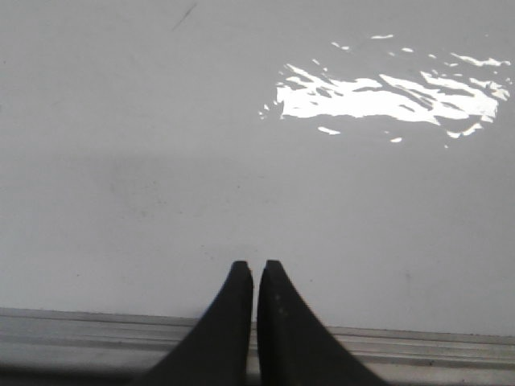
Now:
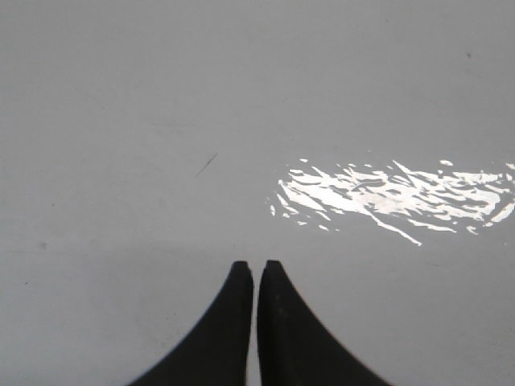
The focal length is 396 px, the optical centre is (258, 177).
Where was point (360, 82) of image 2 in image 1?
out of view
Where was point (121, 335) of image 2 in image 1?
[96, 201]
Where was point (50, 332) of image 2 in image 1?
[15, 197]
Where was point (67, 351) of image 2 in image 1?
[36, 217]
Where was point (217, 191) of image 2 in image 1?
[198, 45]
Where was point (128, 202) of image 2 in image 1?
[93, 56]
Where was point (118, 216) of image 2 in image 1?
[82, 73]
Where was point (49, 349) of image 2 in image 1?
[16, 215]
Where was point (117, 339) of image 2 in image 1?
[90, 205]
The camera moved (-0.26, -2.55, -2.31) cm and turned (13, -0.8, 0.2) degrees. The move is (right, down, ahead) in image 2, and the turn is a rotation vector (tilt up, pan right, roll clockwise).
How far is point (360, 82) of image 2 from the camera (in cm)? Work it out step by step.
In image 1: out of view, so can't triangulate
Depth ~ 24.2 cm
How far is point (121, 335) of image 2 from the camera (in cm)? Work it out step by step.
In image 1: (96, 201)
Lens distortion: small
Without the rotation = (96, 201) rotated by (-13, 0.8, -0.2) degrees = (96, 294)
Shift in y = 294 - 335 = -41 px
Pixels from centre = 294 - 177 = 117 px
Depth = (focal length * move down - pixels from centre * move ahead) / shift = (396 * (-2.55) - 117 * (-2.31)) / (-41) = (-1009.8 - (-270.27)) / (-41) = -739.53 / (-41) = 18.0 cm
